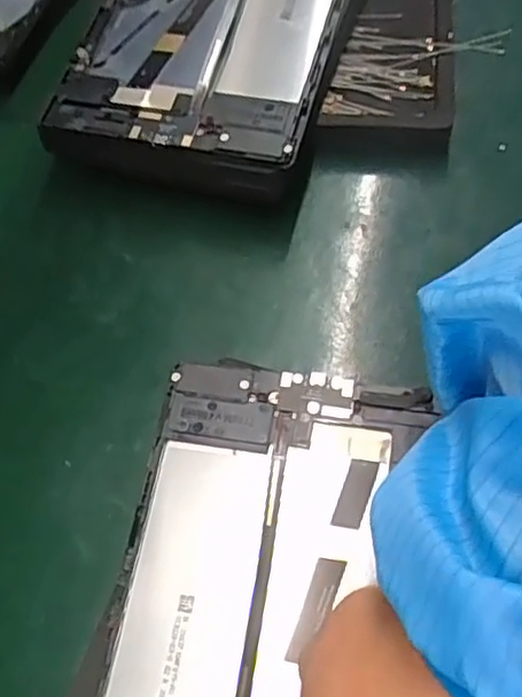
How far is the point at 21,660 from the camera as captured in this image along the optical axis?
309 millimetres

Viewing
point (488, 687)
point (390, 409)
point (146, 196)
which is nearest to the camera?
point (488, 687)

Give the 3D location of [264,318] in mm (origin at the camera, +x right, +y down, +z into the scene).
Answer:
(2, -16, 389)

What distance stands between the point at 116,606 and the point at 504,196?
1.045ft

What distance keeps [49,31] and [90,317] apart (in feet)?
0.839

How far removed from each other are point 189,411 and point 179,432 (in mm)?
12

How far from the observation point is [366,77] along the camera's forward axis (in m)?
0.452

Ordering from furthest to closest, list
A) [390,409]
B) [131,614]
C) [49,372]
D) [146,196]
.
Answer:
[146,196] > [49,372] > [390,409] > [131,614]

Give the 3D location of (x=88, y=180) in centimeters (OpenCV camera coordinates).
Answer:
(-11.0, -10.6, 44.3)

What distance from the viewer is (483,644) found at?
0.601ft

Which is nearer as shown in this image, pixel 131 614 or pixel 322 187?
pixel 131 614

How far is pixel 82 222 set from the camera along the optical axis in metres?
0.433

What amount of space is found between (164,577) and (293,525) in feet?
0.206

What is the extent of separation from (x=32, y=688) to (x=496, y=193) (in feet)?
1.203

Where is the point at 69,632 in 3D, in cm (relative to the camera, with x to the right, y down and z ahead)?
(-8.8, 13.0, 31.2)

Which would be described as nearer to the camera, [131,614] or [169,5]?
[131,614]

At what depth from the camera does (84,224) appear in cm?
43.2

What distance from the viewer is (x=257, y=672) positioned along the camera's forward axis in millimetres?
290

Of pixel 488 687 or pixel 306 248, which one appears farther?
pixel 306 248

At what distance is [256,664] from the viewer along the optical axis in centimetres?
29.1

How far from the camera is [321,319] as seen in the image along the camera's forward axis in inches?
15.24

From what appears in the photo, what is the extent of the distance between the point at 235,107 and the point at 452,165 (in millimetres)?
138

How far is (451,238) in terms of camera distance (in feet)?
1.336
